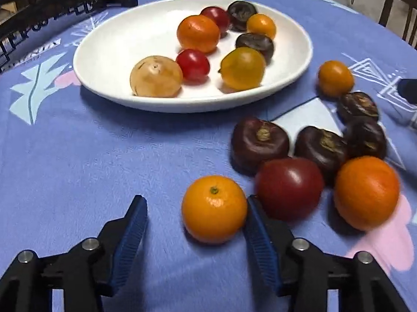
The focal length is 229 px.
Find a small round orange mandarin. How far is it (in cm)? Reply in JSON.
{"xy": [214, 214], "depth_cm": 10.2}
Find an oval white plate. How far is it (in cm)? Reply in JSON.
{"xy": [110, 74], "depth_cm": 21.9}
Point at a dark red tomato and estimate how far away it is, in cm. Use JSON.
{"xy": [290, 188], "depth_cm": 10.3}
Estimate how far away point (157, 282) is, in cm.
10.8
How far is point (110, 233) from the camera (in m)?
0.084
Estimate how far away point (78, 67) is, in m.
0.189
